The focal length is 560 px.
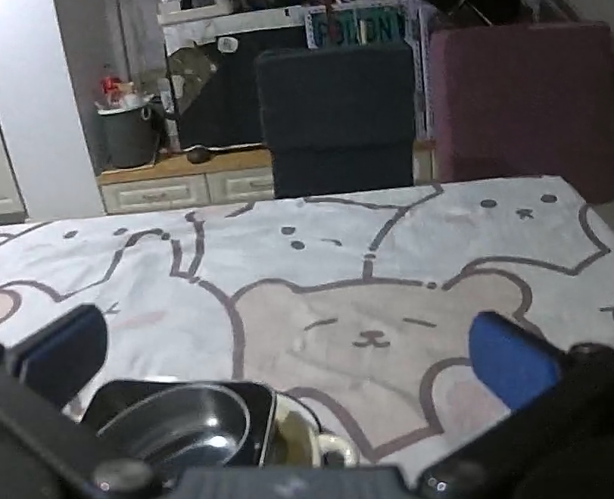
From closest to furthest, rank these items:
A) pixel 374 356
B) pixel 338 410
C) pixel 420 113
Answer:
pixel 338 410, pixel 374 356, pixel 420 113

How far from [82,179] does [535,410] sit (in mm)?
2586

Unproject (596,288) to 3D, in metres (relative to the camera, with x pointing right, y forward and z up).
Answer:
(0.311, 0.549, -0.048)

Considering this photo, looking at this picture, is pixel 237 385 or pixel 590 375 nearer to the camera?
pixel 590 375

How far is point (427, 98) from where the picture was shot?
2135mm

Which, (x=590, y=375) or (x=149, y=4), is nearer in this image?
(x=590, y=375)

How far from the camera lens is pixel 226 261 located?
70.1 centimetres

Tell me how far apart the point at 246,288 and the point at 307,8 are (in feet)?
5.653

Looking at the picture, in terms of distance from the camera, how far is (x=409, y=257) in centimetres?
65.7

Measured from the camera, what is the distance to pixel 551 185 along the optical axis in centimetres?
75.9

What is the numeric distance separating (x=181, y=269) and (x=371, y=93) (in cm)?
80.4

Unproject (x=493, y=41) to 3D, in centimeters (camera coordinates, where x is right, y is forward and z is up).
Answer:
(68.0, 185.6, 73.6)

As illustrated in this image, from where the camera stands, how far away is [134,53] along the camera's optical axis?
2.512 m

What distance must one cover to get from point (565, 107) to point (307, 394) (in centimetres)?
193.3

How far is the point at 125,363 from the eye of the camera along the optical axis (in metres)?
0.552

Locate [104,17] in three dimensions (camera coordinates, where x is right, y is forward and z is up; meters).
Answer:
(-0.980, 2.418, 1.100)

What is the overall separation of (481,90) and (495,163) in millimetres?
297

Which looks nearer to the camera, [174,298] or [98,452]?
[98,452]

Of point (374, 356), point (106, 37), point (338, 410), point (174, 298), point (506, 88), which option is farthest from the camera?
point (106, 37)

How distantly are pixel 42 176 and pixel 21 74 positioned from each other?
492mm

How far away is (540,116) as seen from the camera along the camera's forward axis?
199.9 centimetres

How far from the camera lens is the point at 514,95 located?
195.1 cm

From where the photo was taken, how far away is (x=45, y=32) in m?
2.049
